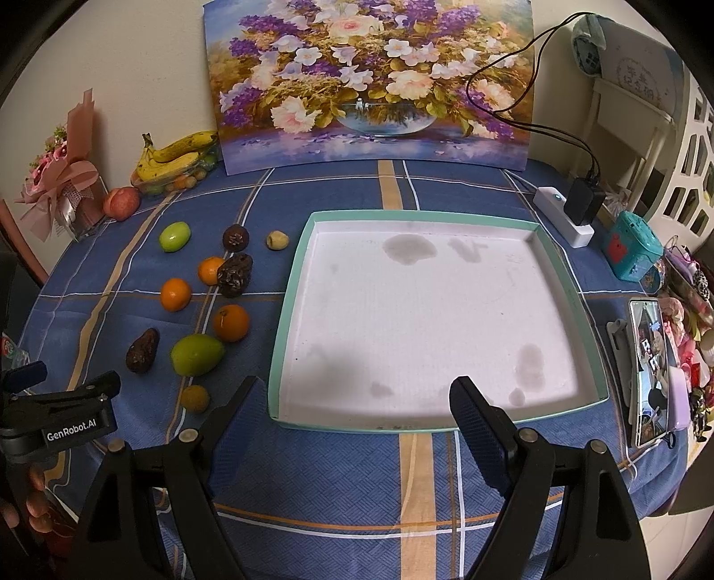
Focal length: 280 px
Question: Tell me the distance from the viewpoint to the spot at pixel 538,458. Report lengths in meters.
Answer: Around 0.055m.

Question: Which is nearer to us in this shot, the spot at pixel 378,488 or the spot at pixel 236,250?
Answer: the spot at pixel 378,488

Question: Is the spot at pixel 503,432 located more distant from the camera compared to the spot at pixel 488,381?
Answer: nope

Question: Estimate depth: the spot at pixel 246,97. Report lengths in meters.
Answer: 0.348m, roughly.

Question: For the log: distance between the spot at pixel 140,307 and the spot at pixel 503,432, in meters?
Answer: Looks like 0.386m.

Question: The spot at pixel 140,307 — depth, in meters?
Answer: Around 0.274m.

